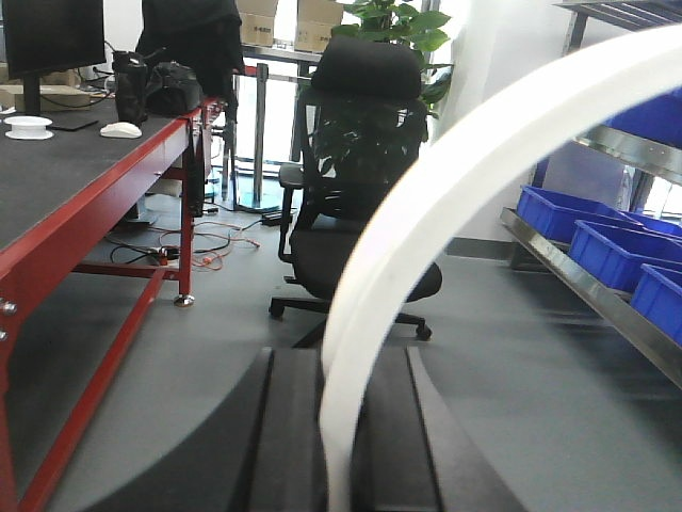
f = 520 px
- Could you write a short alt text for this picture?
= A curved white tube sweeps across the foreground of a bright workspace with a black office chair and a red-framed desk.
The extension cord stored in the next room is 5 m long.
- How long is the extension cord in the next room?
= The extension cord in the next room is 5 m long.
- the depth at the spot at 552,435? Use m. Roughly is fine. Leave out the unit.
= 1.7
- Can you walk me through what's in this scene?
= A thick white tube curves up from dark gripper fingers at the bottom edge toward the upper right. Behind it is a gray floor with a black mesh-backed office chair, a red-framed desk with a monitor on the left, and metal shelves with blue bins on the right. Cardboard boxes, a leafy plant and bright windows fill the background.
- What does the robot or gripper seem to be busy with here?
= Holding a curved white tube
